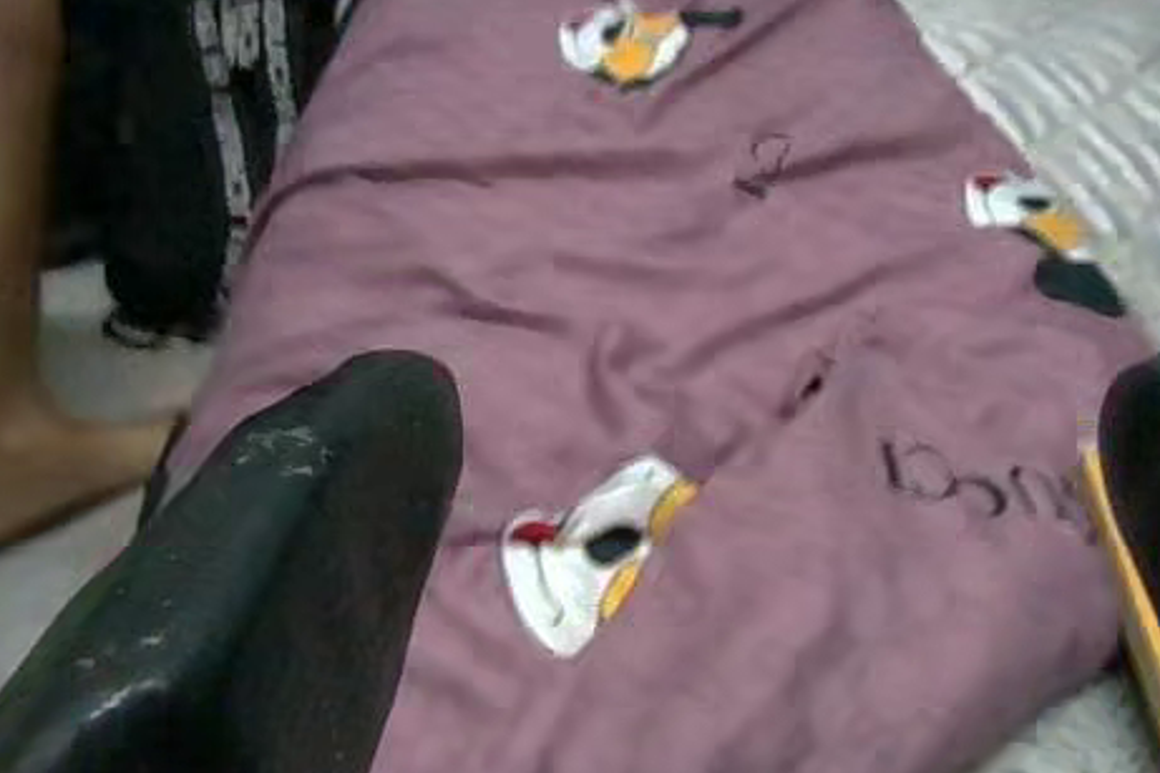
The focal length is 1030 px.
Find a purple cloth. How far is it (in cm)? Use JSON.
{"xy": [723, 270], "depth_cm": 49.5}
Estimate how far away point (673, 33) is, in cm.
70.8
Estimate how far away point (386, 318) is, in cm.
45.8
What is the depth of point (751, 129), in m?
0.603
